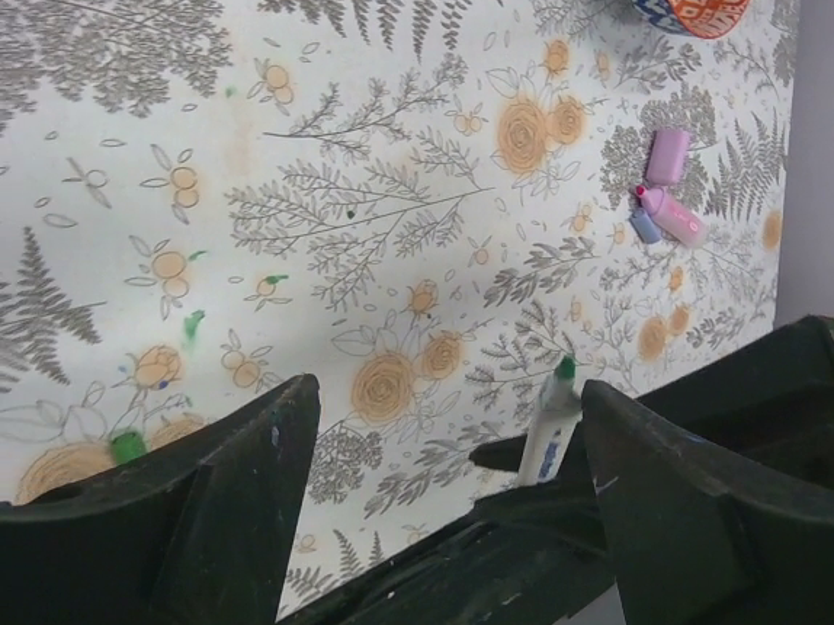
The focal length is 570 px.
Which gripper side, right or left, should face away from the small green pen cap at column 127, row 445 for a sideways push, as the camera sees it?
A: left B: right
B
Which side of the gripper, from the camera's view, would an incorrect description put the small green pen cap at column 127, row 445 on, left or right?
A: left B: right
B
